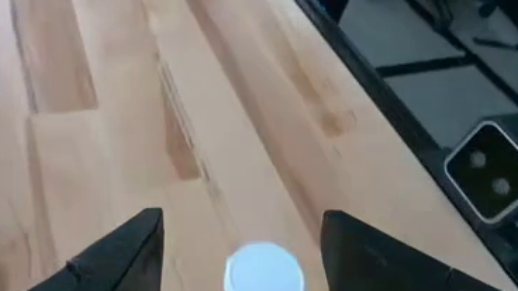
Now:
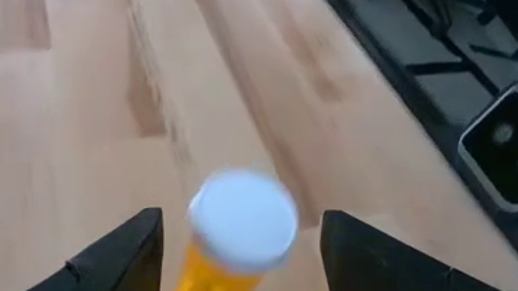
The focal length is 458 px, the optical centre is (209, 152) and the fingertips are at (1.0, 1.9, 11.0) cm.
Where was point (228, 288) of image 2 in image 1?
out of view
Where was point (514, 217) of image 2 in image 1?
[492, 228]
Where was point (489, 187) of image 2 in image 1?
[469, 205]
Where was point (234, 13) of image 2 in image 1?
[247, 60]
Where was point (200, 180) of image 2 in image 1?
[230, 213]
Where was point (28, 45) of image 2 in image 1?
[80, 106]
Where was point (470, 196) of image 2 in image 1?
[456, 211]
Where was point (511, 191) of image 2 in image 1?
[486, 208]
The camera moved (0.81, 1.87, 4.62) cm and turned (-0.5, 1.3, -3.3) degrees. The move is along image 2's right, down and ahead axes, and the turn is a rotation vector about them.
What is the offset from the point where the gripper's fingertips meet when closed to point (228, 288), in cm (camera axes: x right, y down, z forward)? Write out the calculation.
In image 1: out of view, so can't triangulate
Estimated depth ~ 12.4 cm
Right of the camera = (x - centre x) * depth / focal length = (228 - 209) * 12.4 / 458 = 0.5 cm
Down from the camera = (y - centre y) * depth / focal length = (288 - 152) * 12.4 / 458 = 3.7 cm
Offset = (right, down, depth) - fingertips = (0.5, 3.7, 12.4) - (1.0, 1.9, 11.0) = (-0.5, 1.8, 1.4) cm
Between the fingers? no
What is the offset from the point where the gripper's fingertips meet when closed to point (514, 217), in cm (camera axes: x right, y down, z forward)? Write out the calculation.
In image 1: (492, 228)
Lens distortion: small
Without the rotation = (492, 228) rotated by (0.5, -1.3, 3.3) degrees = (473, 239)
Parallax in x = 473 - 514 = -41 px
Pixels from centre = 473 - 209 = 264 px
Depth = (focal length * move right - pixels from centre * move ahead) / parallax = (458 * 0.81 - 264 * 4.62) / (-41) = (370.98 - 1219.68) / (-41) = -848.7 / (-41) = 20.7 cm
Right of the camera ~ 14.0 cm
Down from the camera ~ 3.0 cm
Offset = (right, down, depth) - fingertips = (14.0, 3.0, 20.7) - (1.0, 1.9, 11.0) = (13.0, 1.1, 9.7) cm
Between the fingers? no
